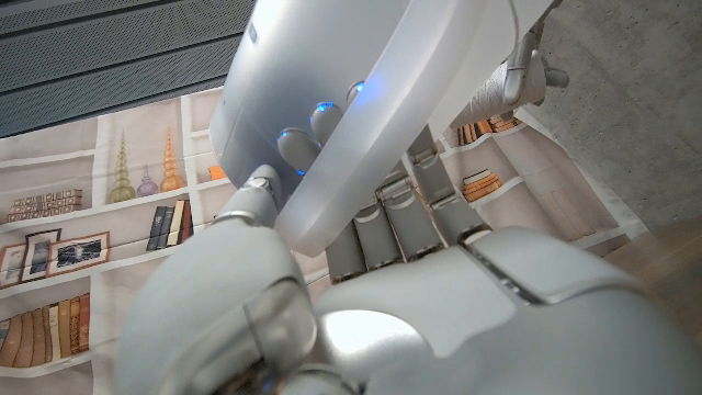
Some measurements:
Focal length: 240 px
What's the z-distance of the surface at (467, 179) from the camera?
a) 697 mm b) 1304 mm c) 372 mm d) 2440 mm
a
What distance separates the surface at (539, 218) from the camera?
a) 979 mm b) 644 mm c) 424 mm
b
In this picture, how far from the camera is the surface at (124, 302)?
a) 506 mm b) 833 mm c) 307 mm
a
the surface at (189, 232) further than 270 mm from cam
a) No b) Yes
b
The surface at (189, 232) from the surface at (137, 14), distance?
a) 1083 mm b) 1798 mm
a
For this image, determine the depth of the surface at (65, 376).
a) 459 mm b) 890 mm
a
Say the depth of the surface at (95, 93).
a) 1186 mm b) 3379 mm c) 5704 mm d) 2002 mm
a
